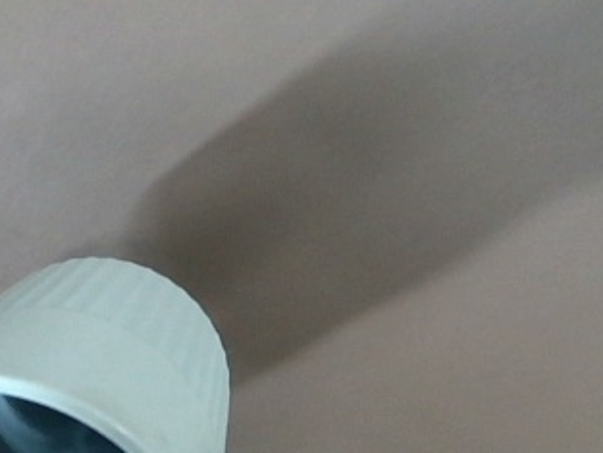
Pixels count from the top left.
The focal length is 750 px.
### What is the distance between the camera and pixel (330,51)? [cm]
Close to 23cm.

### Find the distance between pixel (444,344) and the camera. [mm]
It's about 266mm away.

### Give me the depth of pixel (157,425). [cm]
Roughly 14cm.

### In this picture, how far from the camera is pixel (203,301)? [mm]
Close to 264mm.

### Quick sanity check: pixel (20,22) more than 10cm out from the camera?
Yep.

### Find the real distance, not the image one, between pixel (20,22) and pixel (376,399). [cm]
Around 18cm, point to point.

